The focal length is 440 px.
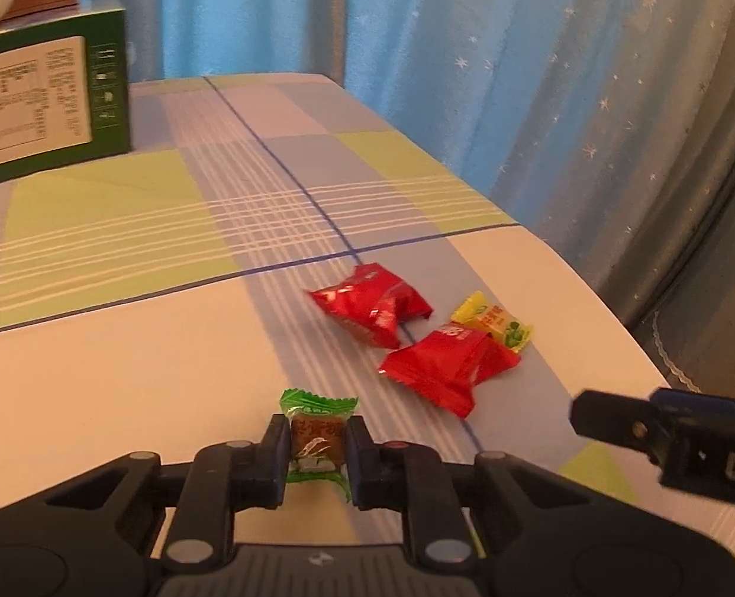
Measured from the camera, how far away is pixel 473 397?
219 mm

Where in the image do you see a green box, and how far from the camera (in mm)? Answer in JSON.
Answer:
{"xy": [12, 120], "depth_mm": 239}

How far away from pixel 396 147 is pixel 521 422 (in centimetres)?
30.0

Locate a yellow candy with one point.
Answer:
(495,322)

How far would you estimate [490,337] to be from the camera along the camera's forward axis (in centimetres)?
22.5

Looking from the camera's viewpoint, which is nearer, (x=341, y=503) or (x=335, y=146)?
(x=341, y=503)

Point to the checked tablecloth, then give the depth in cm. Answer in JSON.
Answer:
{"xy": [106, 370], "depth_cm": 17.9}

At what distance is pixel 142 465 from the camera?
3.22 inches

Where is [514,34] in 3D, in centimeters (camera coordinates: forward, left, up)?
(61.6, -25.6, 44.1)

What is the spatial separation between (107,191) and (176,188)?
0.053m

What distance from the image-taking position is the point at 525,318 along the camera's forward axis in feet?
0.893

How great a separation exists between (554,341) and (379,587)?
24.2cm

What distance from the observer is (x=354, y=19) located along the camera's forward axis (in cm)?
57.3

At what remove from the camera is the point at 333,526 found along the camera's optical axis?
15.7 centimetres

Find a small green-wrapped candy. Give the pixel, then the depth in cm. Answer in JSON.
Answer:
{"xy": [318, 410], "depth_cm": 14.9}

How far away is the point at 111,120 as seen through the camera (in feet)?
0.961

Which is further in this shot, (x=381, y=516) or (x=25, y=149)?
(x=25, y=149)

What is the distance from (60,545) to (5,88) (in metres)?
0.344

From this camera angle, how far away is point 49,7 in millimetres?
277

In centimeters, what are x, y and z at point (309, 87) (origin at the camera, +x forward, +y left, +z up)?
(51.7, 6.9, 27.1)
